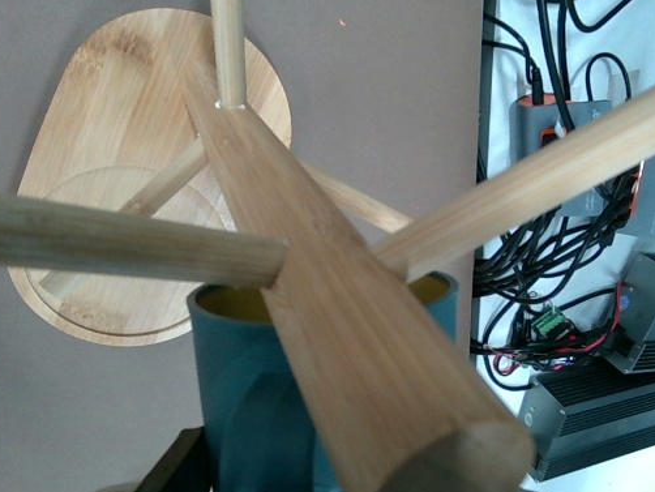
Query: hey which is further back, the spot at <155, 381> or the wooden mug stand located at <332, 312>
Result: spot at <155, 381>
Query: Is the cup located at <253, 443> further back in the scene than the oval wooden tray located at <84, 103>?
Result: No
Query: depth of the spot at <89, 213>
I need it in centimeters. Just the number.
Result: 7.5
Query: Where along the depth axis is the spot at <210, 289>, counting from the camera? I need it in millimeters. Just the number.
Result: 141
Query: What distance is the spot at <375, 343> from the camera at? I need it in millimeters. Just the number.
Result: 69
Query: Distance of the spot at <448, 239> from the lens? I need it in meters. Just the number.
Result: 0.087
